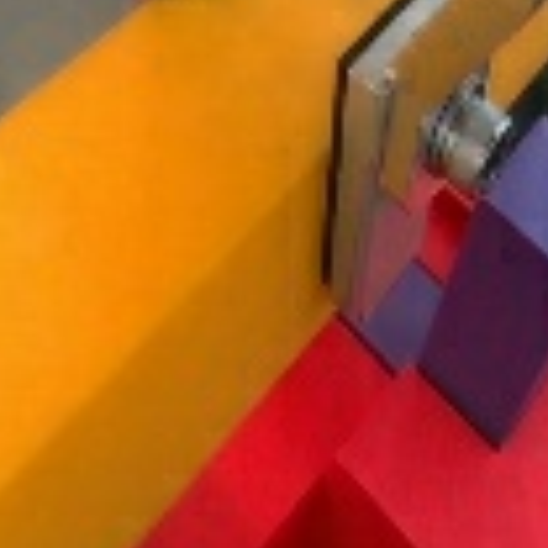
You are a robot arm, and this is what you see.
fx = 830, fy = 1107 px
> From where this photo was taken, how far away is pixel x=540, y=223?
197 mm.
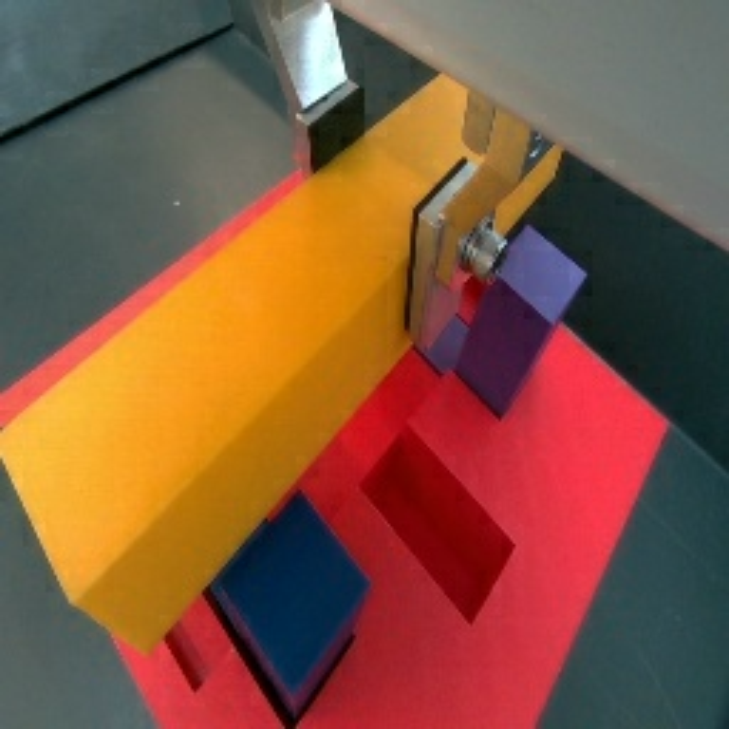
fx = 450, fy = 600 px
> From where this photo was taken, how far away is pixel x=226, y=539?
109 mm.
